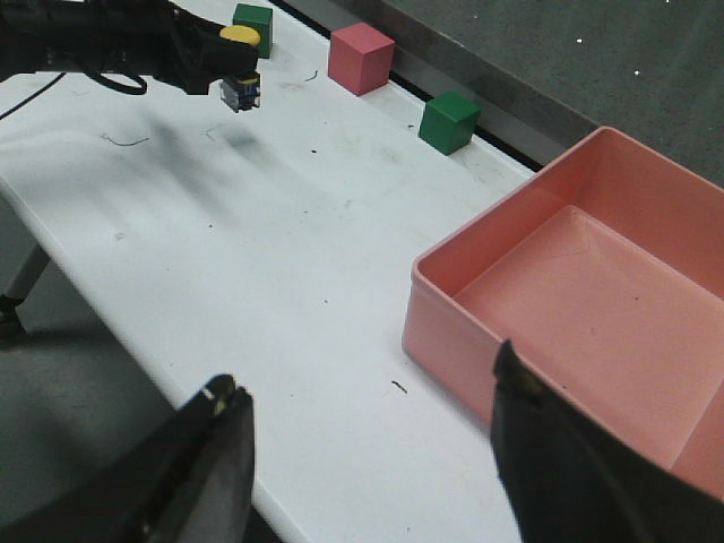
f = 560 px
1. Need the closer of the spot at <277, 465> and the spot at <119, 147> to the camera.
the spot at <277, 465>
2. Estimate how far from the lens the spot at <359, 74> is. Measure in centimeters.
about 70.5 cm
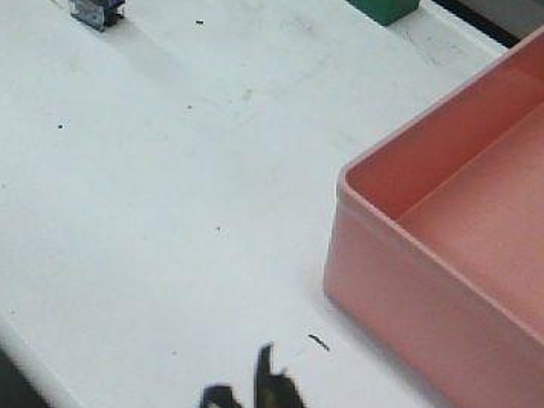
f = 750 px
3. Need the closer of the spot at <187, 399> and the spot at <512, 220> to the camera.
the spot at <187, 399>
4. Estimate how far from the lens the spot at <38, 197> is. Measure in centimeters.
about 48.3 cm
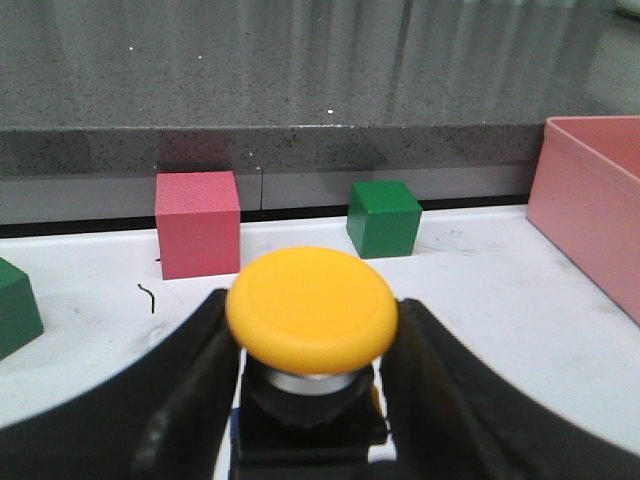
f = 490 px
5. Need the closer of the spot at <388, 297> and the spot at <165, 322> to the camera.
the spot at <388, 297>
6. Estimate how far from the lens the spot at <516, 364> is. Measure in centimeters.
about 34.0 cm
